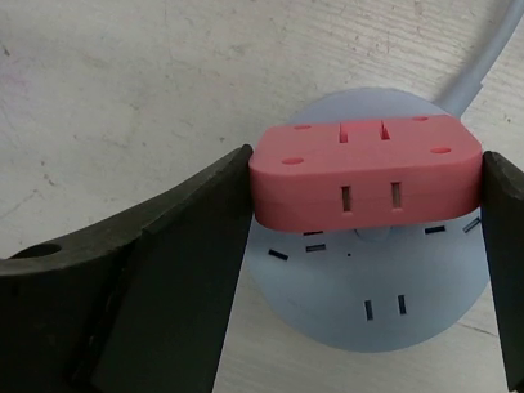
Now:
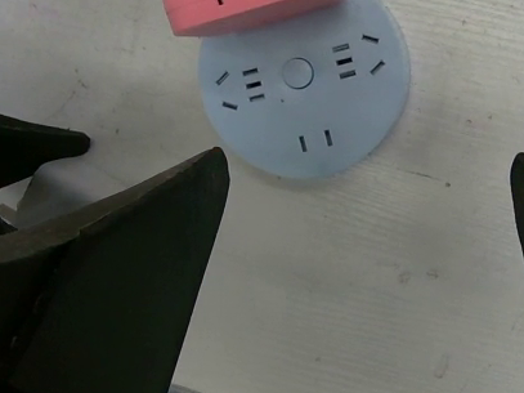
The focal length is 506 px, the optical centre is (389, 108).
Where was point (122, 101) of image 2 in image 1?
[105, 208]
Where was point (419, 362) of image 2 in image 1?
out of view
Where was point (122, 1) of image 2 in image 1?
[121, 81]
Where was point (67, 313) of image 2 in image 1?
on the gripper
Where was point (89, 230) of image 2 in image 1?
on the gripper
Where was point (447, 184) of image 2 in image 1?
hidden
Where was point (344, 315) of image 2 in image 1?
out of view
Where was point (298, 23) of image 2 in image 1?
hidden
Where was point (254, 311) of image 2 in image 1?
out of view
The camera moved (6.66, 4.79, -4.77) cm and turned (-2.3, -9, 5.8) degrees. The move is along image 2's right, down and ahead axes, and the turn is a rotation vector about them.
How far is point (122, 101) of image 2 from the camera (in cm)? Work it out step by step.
Match in image 1: (105, 208)
Lens distortion: small
Without the rotation = (105, 208) rotated by (2.3, 9, -5.8) degrees = (213, 203)
Shift in y = 203 − 101 = 102 px
Pixels from centre = 203 − 108 = 95 px
Depth = (focal length × move down − pixels from centre × move ahead) ÷ shift = (506 × 4.79 − 95 × (-4.77)) ÷ 102 = (2423.74 − (-453.15)) ÷ 102 = 2876.89 ÷ 102 = 28.2 cm
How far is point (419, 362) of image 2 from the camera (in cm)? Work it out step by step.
Match in image 1: out of view, so can't triangulate
Depth by eye ≈ 27.1 cm
